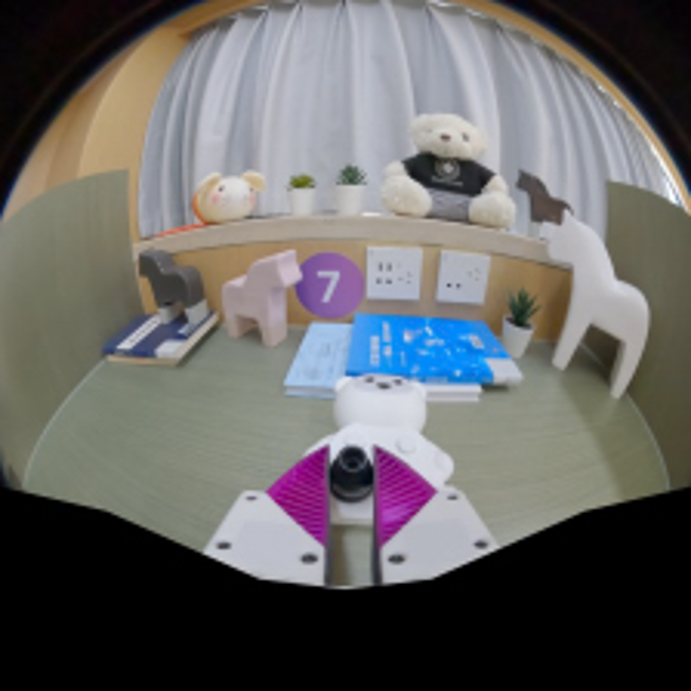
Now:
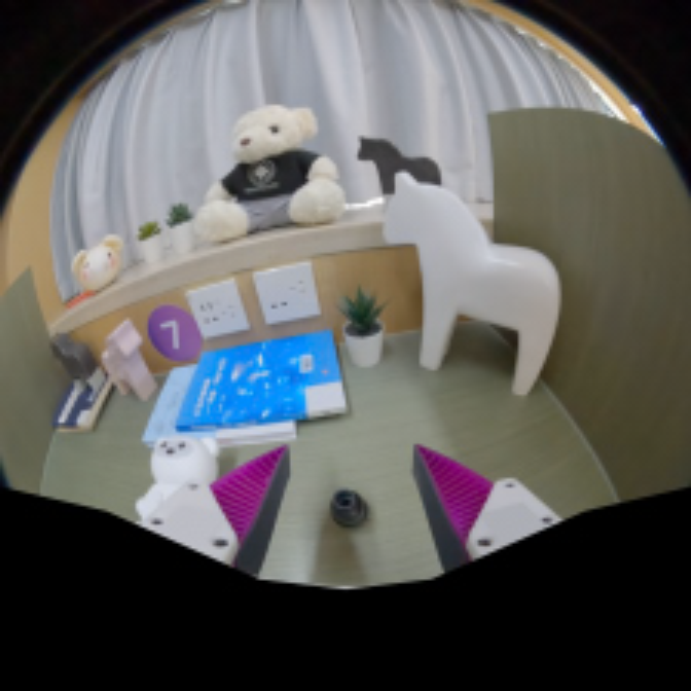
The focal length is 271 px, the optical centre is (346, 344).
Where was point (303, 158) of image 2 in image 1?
[482, 171]
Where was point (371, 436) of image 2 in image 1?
[536, 407]
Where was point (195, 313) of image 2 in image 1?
[370, 269]
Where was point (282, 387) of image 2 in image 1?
[462, 355]
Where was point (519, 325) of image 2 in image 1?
[625, 338]
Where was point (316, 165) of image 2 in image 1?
[494, 179]
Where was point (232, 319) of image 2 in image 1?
[406, 286]
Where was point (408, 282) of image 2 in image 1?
[547, 296]
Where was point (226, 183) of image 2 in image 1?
[409, 166]
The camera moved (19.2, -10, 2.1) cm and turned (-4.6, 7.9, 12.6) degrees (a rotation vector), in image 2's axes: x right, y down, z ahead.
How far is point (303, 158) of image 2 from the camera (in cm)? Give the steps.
Match in image 1: (482, 171)
Lens distortion: too large to triangulate
Depth by eye ≈ 35.4 cm
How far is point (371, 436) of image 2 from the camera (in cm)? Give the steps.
Match in image 1: (536, 407)
Lens distortion: too large to triangulate
Depth by eye ≈ 30.2 cm
